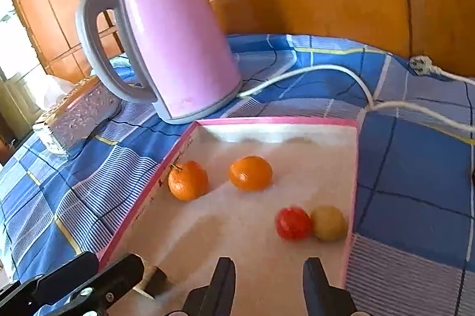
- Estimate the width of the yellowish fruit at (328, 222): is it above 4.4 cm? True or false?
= False.
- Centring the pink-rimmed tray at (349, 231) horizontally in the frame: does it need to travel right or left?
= left
